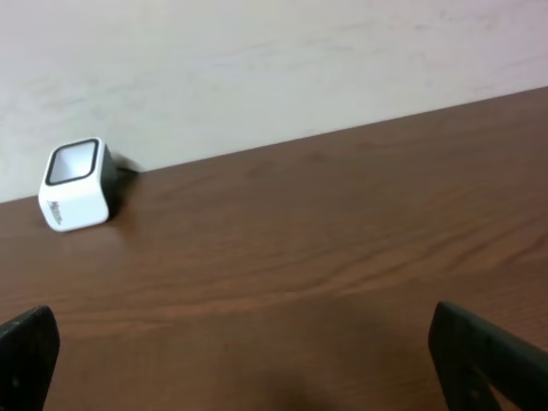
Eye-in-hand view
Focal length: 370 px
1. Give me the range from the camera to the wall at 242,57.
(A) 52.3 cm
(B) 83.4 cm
A
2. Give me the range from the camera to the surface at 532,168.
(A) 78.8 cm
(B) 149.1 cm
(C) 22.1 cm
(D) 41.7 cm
D
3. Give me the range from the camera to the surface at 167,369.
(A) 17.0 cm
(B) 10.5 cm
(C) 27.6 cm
C
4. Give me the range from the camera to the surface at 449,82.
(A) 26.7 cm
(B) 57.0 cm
B
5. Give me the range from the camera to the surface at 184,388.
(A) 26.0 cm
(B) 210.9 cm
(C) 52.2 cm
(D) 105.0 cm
A
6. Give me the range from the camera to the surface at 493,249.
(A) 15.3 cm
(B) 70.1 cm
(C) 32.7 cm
C
